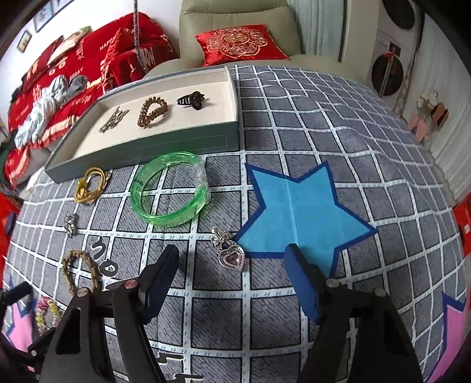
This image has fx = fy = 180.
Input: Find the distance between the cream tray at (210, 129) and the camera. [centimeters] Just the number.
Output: 15.3
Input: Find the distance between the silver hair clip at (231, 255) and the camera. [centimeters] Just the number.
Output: 12.3
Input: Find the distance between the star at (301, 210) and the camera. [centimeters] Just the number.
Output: 13.9
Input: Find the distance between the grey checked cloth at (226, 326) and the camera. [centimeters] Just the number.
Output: 9.8
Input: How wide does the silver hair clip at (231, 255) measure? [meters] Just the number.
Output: 0.016
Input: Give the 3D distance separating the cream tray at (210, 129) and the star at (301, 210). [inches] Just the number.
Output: 4.2
